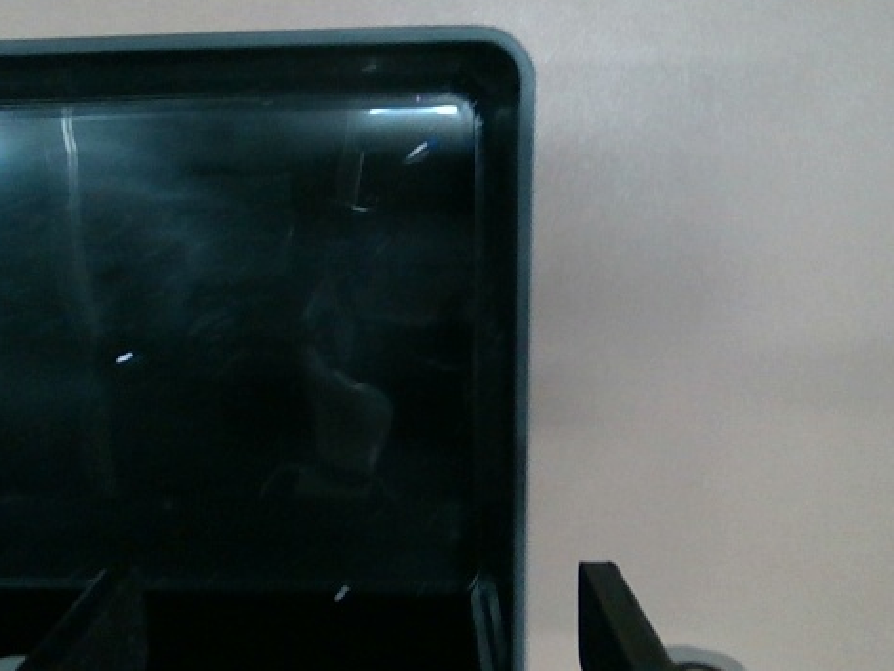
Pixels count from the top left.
Give the two-axis move, ignoring depth, that centers the gripper on the box at <162, 307>. -> left 9.5 cm / up 4.2 cm
